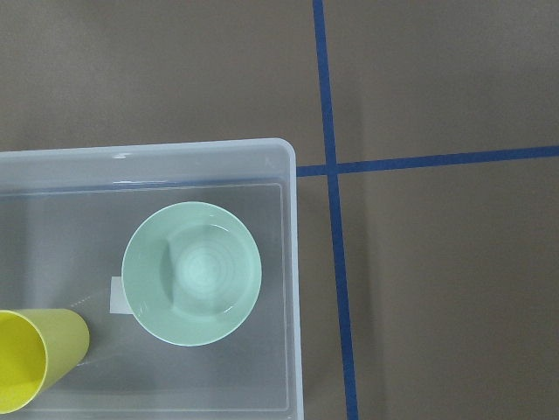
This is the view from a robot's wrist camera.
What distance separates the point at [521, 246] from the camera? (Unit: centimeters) The estimated depth of the point at [521, 246] from the camera is 36.7 centimeters.
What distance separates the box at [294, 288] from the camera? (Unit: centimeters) The estimated depth of the box at [294, 288] from the camera is 28.3 centimeters.
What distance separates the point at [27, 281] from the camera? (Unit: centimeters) The estimated depth of the point at [27, 281] from the camera is 39.5 centimeters.
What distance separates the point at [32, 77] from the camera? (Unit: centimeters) The estimated depth of the point at [32, 77] from the camera is 41.3 centimeters.
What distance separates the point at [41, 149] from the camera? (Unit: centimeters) The estimated depth of the point at [41, 149] from the camera is 40.6 centimeters.
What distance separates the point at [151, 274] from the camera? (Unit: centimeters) The estimated depth of the point at [151, 274] from the camera is 37.9 centimeters.
